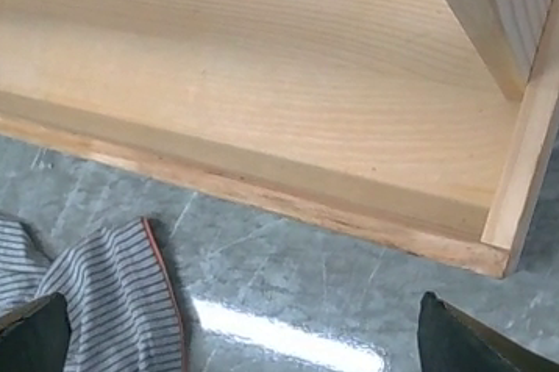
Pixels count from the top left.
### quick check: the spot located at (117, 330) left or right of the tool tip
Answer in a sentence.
The answer is left.

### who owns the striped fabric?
I can't tell who owns it from a photo.

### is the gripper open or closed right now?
It's open, with the two dark fingers well apart.

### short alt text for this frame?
Wrist view of wooden furniture and striped cloth

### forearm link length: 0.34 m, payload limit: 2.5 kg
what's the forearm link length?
The forearm link is 0.34 m long.

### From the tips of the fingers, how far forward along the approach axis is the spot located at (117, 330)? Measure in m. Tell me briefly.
About 0.170 metres along the axis.

